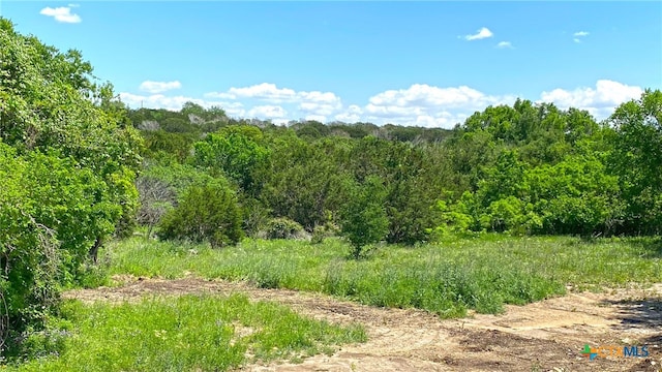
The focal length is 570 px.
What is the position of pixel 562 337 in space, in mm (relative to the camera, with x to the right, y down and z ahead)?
(4173, 2735, 10320)

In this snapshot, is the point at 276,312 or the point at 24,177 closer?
the point at 24,177

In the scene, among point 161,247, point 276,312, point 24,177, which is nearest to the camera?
point 24,177

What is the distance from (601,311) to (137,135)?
41.6 ft

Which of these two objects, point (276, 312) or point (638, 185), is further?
point (638, 185)

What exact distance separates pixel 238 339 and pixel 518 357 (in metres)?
4.54

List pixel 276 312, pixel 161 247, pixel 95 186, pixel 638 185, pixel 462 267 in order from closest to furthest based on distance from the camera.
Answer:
pixel 95 186
pixel 276 312
pixel 462 267
pixel 161 247
pixel 638 185

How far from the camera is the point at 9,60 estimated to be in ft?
30.7

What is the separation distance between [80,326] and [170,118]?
7073cm

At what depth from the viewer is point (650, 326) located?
1120 cm

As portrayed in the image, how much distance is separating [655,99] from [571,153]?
71.1 feet

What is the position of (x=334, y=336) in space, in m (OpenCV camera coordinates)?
(0.06, 2.63, 10.01)

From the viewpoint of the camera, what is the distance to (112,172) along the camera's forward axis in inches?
451

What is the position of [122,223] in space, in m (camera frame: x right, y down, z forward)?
(-8.67, 1.57, 23.78)

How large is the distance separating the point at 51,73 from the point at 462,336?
9.87 meters

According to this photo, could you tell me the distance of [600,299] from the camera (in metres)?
14.0

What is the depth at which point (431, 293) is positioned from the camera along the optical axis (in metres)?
12.9

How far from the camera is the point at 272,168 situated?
39469mm

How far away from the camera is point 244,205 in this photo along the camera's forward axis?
3578cm

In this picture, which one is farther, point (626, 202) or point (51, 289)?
point (626, 202)

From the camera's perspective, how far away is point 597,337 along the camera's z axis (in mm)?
10328

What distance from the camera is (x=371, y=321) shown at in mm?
11539

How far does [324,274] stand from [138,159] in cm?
637
